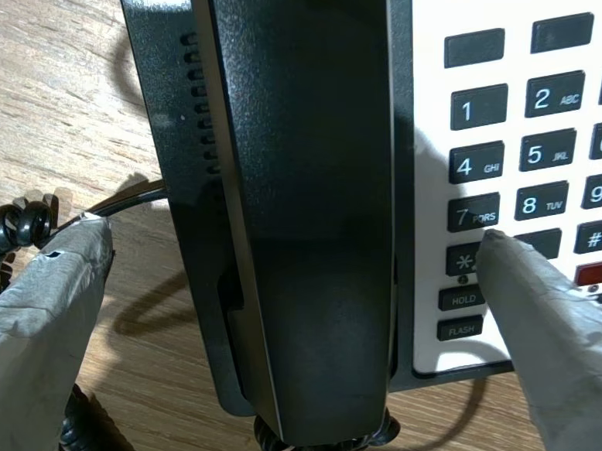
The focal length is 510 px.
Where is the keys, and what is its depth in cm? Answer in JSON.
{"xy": [548, 148], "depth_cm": 13.8}
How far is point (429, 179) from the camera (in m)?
0.140
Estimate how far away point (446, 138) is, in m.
0.135
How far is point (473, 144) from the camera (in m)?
0.136
